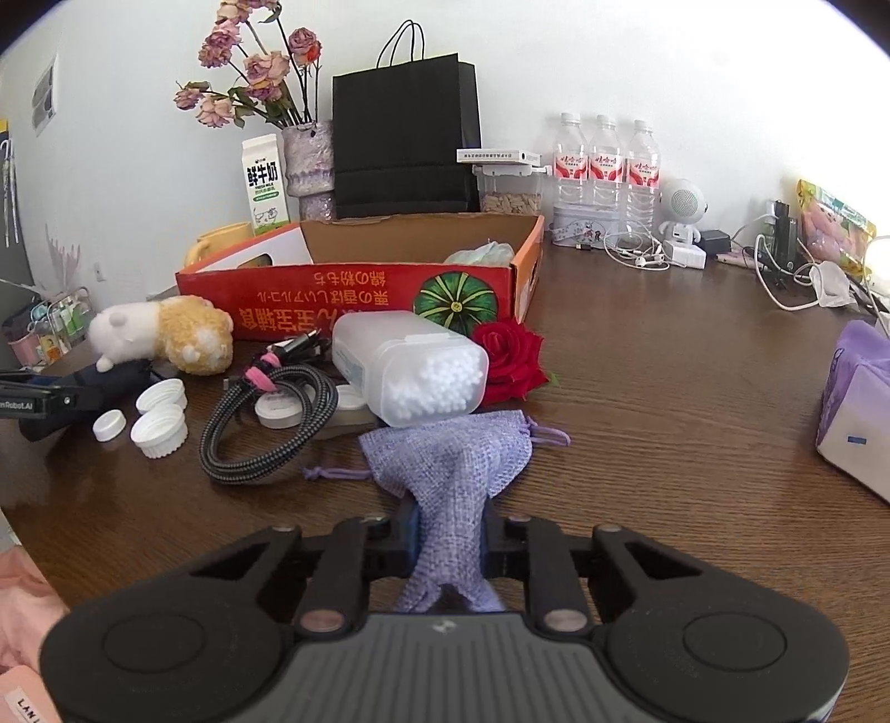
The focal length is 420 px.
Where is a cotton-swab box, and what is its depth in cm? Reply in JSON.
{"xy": [412, 373], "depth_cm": 20.9}
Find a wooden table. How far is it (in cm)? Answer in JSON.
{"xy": [668, 401], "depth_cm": 24.6}
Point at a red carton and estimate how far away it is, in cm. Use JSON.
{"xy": [356, 301], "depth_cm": 29.3}
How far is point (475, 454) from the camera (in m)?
0.149
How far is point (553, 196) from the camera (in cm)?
62.1
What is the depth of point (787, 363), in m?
0.281
